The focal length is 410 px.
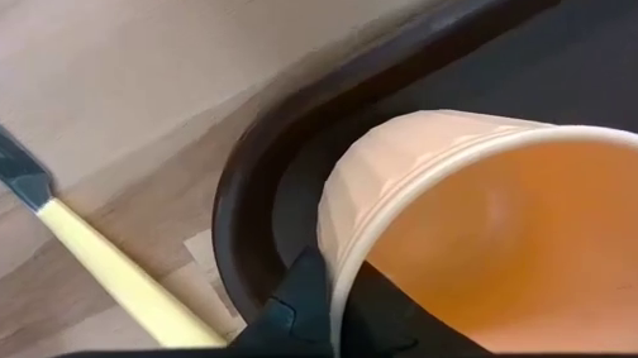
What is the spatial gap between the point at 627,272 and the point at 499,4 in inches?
4.04

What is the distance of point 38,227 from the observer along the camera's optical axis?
0.562 feet

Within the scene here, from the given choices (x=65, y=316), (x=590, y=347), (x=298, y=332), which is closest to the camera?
(x=298, y=332)

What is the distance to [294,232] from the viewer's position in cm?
18.0

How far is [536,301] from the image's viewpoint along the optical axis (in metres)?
0.128

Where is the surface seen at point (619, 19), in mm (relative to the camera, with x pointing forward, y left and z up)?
(168, -118, 62)

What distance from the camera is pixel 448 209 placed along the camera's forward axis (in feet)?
0.513

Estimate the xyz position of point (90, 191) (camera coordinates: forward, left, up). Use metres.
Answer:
(0.170, 0.098, -0.005)

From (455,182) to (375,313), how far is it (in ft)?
0.317

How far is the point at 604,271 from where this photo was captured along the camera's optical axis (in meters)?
0.114

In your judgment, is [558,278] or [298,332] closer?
[298,332]

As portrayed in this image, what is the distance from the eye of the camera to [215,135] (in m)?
0.169

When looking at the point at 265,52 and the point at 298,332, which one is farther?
the point at 265,52

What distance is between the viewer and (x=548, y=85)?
173 mm

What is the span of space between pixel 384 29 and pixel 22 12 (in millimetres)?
138

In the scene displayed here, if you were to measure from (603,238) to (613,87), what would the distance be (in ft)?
0.306

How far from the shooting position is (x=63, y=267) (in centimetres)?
17.7

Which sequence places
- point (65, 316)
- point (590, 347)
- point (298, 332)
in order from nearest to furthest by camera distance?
1. point (298, 332)
2. point (590, 347)
3. point (65, 316)

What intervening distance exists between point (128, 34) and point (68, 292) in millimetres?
118

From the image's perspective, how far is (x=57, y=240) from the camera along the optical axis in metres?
0.174

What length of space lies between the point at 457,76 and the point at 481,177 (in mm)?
44

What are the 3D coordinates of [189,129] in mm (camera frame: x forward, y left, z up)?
(167, 53, 20)

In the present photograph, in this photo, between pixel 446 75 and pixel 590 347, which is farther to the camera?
pixel 446 75
